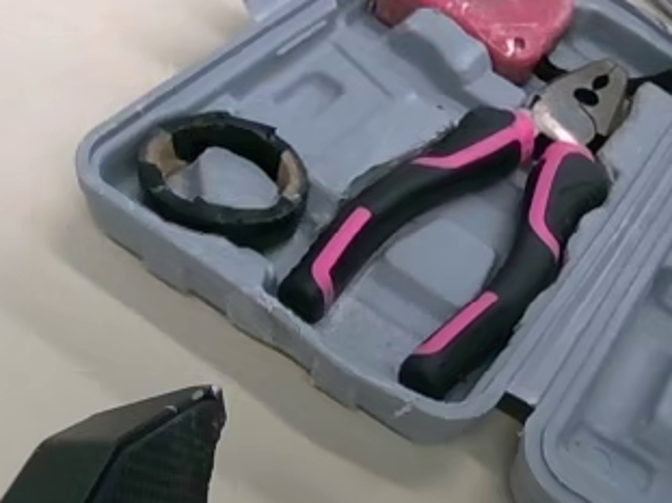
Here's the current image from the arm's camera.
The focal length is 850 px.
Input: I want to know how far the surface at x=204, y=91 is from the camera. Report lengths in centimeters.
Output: Measured from the camera, the surface at x=204, y=91 is 24.1 cm away.
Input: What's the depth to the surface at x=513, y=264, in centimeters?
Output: From where the picture was taken, the surface at x=513, y=264 is about 22.1 cm away.
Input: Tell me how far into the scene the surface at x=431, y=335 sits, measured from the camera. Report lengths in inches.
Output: Seen from the camera, the surface at x=431, y=335 lies at a depth of 8.0 in.
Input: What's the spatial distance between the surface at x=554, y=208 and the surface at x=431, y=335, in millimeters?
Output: Going straight from the surface at x=554, y=208 to the surface at x=431, y=335 covers 60 mm.
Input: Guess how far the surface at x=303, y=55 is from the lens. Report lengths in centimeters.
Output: The camera is separated from the surface at x=303, y=55 by 26.3 cm.
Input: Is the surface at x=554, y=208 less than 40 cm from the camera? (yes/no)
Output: yes
